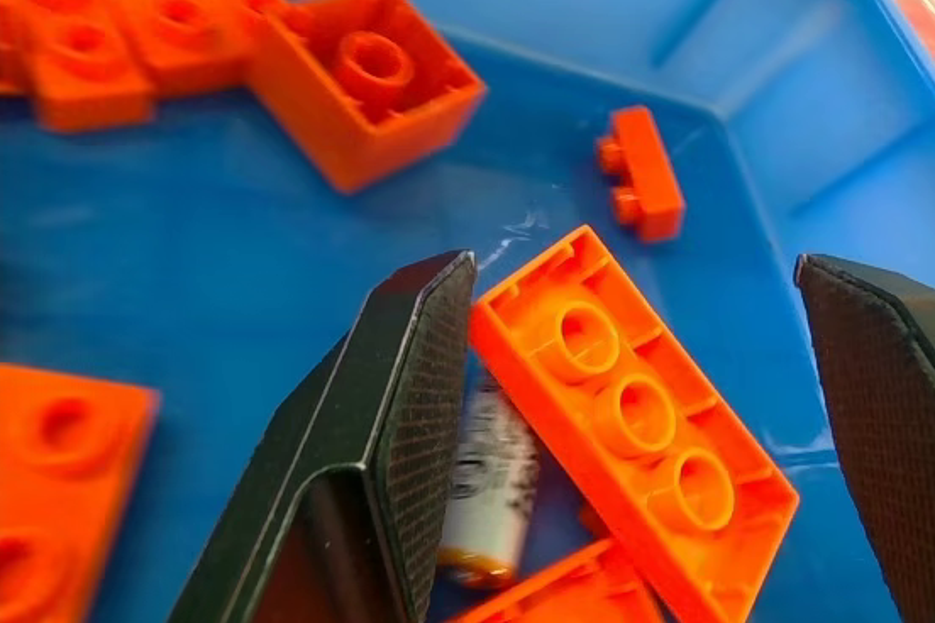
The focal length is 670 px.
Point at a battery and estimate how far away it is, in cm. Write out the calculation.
Pixel: (495, 473)
Edge pixels: (476, 585), (508, 402)
Size in the image = √((508 - 476)² + (585 - 402)²) = 186 px
Actual size ≈ 3.0 cm
Distance from the camera = focal length × actual size / size in the image = 670 × 3.0 / 186 = 10.8 cm
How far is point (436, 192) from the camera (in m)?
0.147
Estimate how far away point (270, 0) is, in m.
0.134
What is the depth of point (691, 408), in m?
0.124
